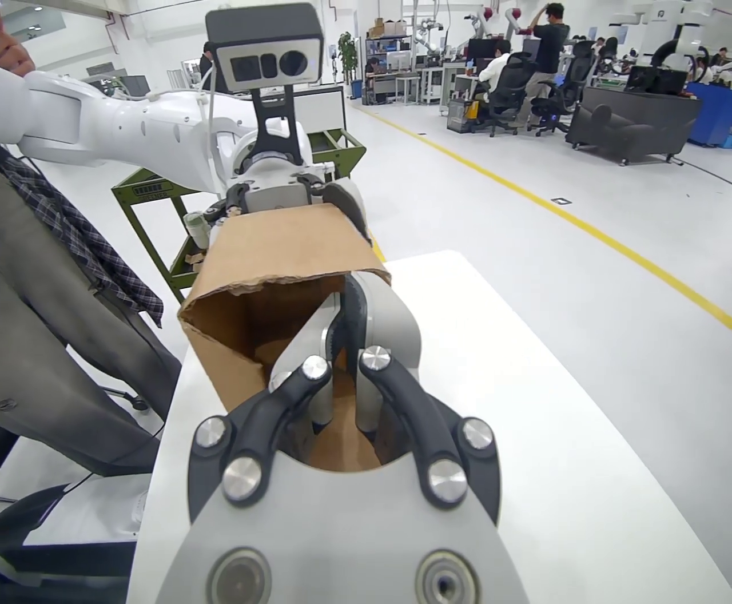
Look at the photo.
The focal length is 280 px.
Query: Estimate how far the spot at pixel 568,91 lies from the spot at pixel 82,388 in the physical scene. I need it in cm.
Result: About 352.8 cm, straight-line.
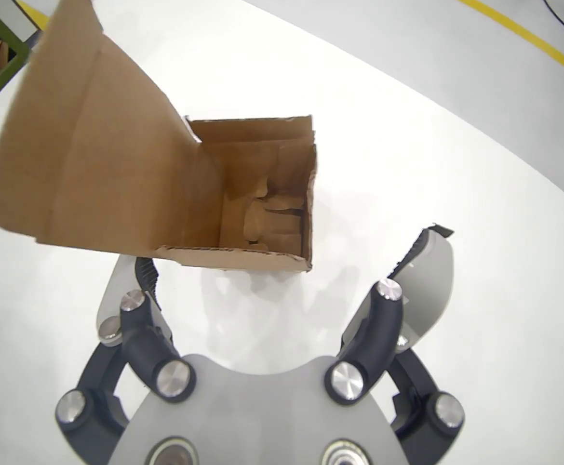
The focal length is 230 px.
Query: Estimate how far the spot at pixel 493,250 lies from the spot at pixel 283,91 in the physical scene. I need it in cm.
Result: About 26.7 cm, straight-line.
